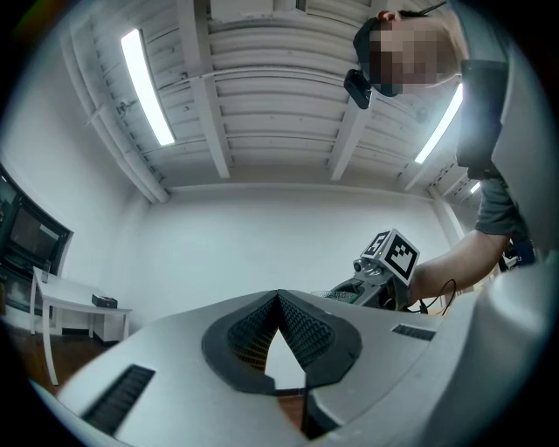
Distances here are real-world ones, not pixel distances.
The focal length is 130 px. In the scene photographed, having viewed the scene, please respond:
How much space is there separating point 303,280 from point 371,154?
6.723 feet

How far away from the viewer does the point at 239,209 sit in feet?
5.682

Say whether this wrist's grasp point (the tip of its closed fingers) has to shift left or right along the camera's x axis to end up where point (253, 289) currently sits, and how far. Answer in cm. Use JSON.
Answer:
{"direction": "left", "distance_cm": 26.2}

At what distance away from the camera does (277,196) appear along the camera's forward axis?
72.13 inches

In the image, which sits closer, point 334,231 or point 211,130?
point 211,130

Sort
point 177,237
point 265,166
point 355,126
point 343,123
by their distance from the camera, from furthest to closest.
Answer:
point 265,166
point 177,237
point 343,123
point 355,126

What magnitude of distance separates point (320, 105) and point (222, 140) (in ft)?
3.965

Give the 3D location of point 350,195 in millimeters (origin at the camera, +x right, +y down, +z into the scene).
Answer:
(1128, -409, 1876)

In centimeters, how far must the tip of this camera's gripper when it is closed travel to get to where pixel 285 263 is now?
136.7

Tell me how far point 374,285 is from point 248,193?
1863 mm

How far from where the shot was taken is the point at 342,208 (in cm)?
175.9

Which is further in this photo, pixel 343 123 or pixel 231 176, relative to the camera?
pixel 231 176

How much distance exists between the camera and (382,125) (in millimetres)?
1234

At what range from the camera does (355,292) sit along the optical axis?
0.203 meters

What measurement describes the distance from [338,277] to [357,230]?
69.5cm

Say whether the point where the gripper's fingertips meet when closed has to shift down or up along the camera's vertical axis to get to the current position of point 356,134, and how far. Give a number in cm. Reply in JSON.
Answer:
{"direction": "up", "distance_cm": 103.6}

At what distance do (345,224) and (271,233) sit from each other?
3.229ft

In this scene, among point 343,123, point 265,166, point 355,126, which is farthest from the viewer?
point 265,166

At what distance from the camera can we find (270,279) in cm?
132.5

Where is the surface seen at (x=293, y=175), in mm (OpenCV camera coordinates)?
(226, -653, 1823)

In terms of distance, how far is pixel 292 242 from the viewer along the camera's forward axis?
1529 millimetres

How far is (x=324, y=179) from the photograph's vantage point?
181.5 cm

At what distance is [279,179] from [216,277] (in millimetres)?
1472

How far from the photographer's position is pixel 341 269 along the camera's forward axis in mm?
1367

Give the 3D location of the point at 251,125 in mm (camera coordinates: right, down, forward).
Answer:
(-318, -1173, 1381)

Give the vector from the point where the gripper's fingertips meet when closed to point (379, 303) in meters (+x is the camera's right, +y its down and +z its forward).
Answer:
(0.139, 0.066, 0.034)

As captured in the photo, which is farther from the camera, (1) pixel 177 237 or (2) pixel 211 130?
(1) pixel 177 237
